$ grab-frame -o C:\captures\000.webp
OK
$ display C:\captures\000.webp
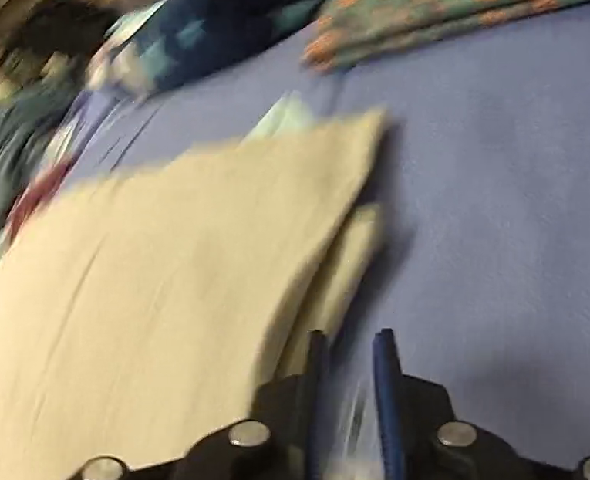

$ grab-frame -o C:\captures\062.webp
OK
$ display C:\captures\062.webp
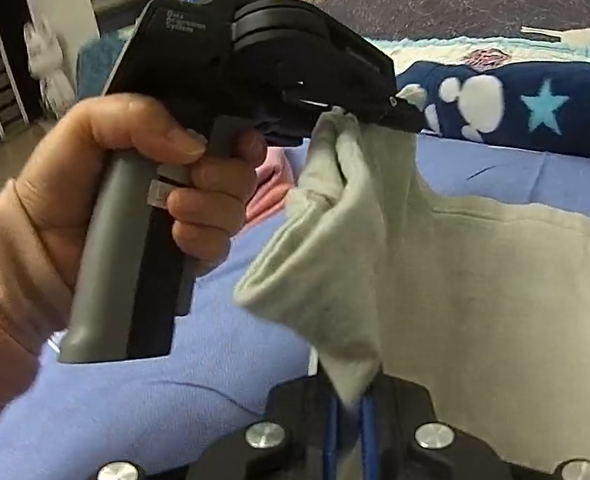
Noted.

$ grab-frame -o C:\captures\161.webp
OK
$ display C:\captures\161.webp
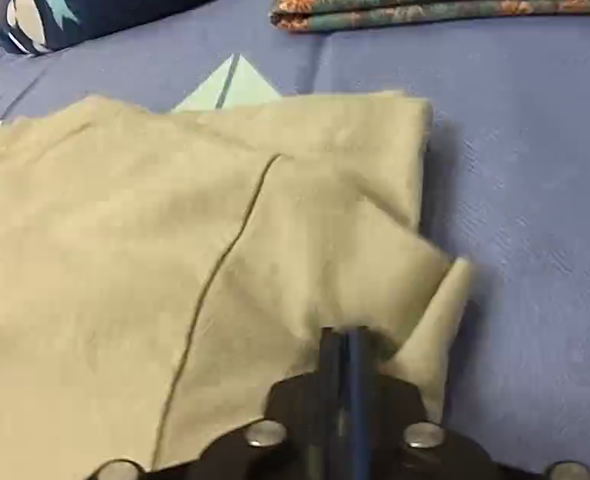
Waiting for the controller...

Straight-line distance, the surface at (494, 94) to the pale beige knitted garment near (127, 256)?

0.146 meters.

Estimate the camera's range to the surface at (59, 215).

0.180 meters.

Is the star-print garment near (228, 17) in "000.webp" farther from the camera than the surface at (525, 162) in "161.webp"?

Yes.

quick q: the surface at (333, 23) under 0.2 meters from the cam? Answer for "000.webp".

No.

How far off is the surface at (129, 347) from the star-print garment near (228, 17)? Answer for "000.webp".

0.284 meters.

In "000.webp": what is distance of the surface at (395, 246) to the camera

0.180 meters.

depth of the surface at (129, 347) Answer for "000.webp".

0.225 meters.

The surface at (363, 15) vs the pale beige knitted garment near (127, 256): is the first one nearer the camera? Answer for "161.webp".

No.

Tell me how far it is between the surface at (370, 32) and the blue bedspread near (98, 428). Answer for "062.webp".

1.102 meters.

